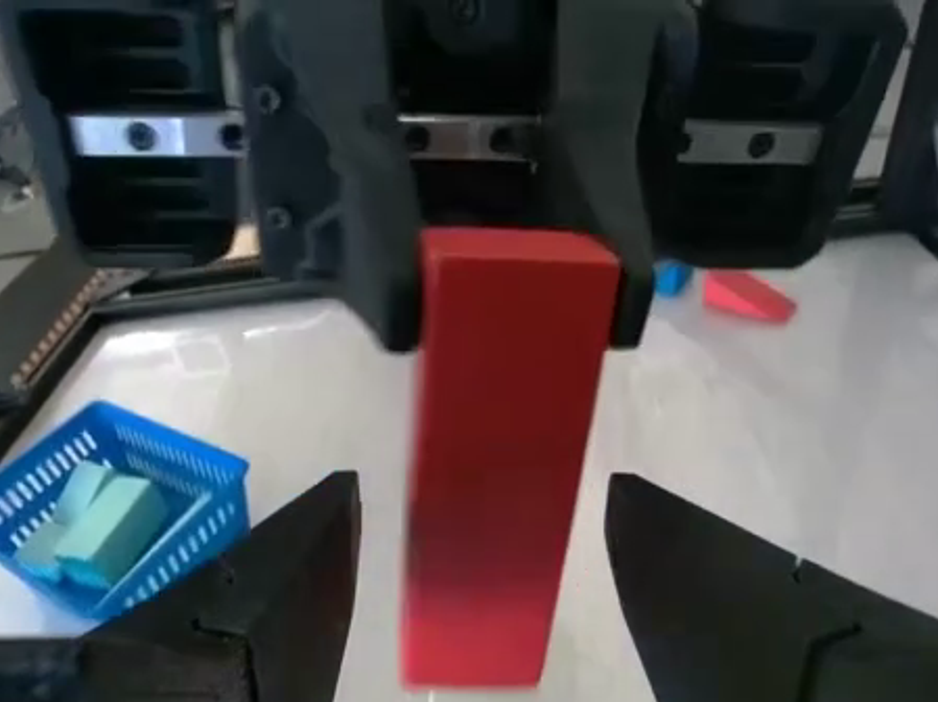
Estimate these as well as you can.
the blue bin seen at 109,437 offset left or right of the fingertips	0.224 meters left
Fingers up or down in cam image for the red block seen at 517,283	up
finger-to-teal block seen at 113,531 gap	0.348 meters
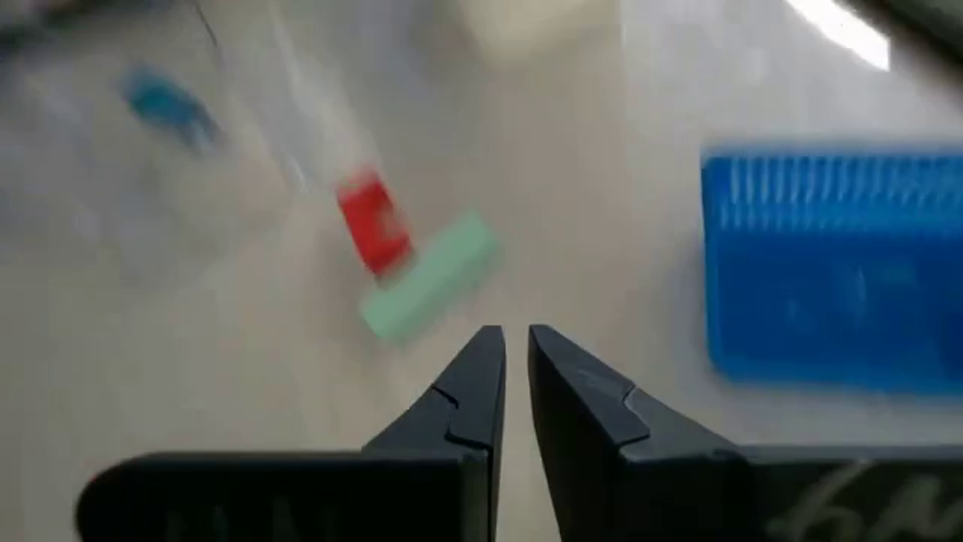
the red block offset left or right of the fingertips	0.071 meters left
